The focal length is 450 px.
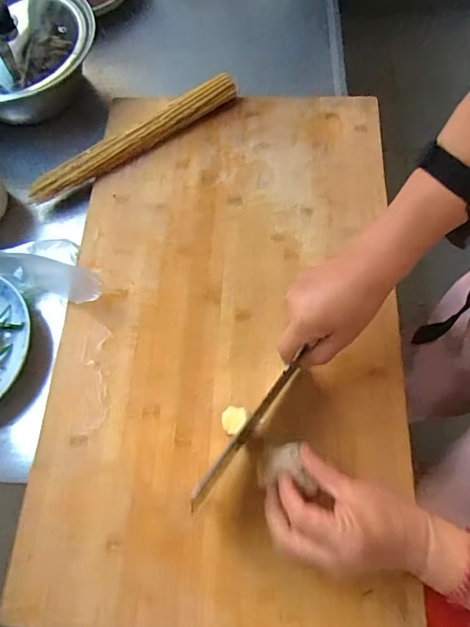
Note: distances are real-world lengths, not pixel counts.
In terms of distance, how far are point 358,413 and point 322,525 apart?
0.518ft

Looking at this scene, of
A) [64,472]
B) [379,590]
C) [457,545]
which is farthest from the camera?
[64,472]

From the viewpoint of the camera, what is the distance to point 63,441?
47.9 cm

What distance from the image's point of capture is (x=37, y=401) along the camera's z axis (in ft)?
1.683

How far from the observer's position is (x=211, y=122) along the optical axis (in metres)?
0.615

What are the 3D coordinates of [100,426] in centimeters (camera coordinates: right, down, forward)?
(-14.5, 12.1, 48.1)

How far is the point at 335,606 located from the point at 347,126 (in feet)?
1.831

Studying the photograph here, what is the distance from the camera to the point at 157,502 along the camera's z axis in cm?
44.8

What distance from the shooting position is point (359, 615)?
414mm

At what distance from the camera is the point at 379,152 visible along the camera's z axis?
581 millimetres

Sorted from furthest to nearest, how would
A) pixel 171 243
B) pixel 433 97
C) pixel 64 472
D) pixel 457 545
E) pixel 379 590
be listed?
1. pixel 433 97
2. pixel 171 243
3. pixel 64 472
4. pixel 379 590
5. pixel 457 545

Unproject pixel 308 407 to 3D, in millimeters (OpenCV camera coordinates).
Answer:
(79, 101, 492)

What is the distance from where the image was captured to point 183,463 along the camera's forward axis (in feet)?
1.514

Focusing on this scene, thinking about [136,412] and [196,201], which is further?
[196,201]

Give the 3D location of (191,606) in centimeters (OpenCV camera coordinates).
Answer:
(-4.1, 26.7, 41.8)

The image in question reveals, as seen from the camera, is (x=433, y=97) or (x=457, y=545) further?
(x=433, y=97)

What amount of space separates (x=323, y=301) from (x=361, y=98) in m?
0.373

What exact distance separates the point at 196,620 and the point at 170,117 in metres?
0.577

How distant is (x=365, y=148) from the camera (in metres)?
0.589

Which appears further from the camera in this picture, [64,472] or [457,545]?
[64,472]

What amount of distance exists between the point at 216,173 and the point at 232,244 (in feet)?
0.368

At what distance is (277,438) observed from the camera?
1.582 ft

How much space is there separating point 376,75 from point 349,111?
1461 mm
